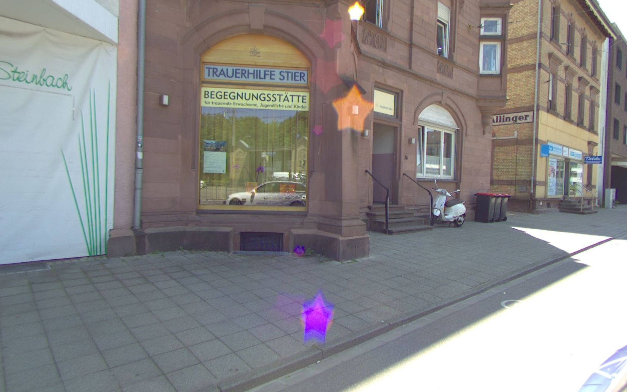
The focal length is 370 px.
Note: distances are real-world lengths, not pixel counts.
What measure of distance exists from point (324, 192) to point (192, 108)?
284cm

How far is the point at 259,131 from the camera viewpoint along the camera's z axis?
7.44m

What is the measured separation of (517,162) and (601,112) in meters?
13.8

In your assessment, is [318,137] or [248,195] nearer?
[318,137]

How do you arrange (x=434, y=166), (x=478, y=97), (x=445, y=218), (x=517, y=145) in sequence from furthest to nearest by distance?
1. (x=517, y=145)
2. (x=478, y=97)
3. (x=434, y=166)
4. (x=445, y=218)

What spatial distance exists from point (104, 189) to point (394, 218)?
7.09 m

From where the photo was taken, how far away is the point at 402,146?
36.6 feet

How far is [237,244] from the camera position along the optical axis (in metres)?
6.82

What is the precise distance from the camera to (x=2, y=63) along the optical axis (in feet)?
16.2

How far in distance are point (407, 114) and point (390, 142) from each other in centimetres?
93

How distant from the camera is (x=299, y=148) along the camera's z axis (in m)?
7.55

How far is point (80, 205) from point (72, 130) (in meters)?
1.10

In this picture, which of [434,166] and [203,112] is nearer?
[203,112]

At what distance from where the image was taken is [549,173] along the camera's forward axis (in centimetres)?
2035

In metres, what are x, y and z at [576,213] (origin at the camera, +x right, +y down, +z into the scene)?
(14.19, 0.89, 20.48)

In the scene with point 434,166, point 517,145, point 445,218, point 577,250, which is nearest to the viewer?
point 577,250

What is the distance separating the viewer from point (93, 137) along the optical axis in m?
5.74

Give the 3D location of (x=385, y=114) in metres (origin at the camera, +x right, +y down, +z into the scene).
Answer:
(2.07, -2.27, 10.75)

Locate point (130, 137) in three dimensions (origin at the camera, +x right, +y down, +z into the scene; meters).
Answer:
(-3.04, -0.93, 6.11)

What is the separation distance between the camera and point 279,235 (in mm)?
7048

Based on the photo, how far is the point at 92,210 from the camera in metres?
5.78

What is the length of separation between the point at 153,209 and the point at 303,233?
265 centimetres

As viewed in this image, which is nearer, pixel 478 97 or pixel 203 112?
pixel 203 112
